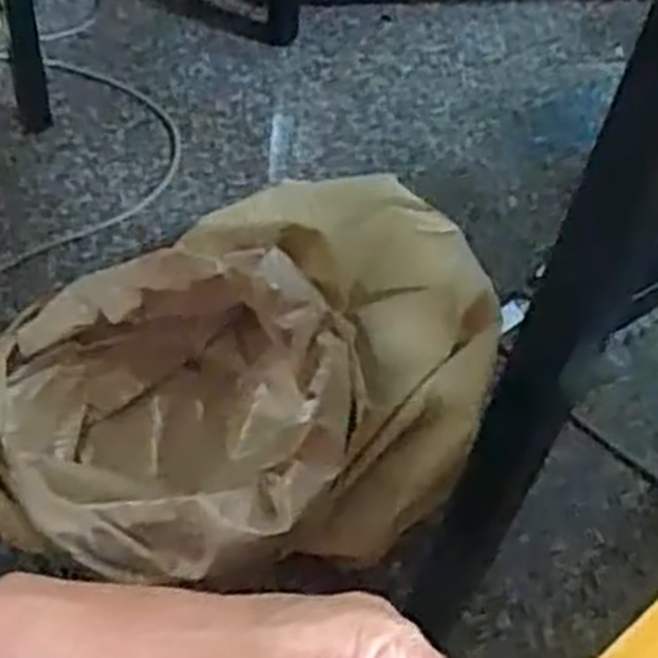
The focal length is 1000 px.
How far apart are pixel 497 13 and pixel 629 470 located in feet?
2.339

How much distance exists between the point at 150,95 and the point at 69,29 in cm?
16.0

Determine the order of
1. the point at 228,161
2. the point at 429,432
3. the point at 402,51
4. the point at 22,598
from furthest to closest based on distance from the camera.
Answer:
the point at 402,51, the point at 228,161, the point at 429,432, the point at 22,598

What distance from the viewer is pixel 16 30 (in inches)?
49.22

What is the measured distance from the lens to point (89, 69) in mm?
1260

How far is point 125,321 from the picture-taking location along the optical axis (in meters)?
0.981

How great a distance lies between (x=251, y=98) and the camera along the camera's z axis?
4.133 feet

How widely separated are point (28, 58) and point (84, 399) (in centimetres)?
53.8

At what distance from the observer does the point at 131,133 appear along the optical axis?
46.88 inches

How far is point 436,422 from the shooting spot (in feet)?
2.903

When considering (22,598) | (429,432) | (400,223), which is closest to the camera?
(22,598)

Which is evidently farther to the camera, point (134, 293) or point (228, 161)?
point (228, 161)

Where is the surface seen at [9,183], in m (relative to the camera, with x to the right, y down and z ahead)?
(-0.370, -0.169, 1.142)

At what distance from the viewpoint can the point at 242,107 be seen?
1248 mm

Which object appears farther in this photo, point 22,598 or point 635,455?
point 635,455

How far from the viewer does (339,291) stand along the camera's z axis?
0.950 m

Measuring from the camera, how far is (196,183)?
1165 mm

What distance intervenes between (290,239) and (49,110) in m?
0.432

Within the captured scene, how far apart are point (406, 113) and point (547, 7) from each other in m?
0.343

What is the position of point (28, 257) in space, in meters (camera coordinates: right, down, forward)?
(-0.328, -0.080, 1.083)

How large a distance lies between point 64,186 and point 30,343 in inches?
10.71

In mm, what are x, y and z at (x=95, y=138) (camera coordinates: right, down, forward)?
(-281, -230, 1184)
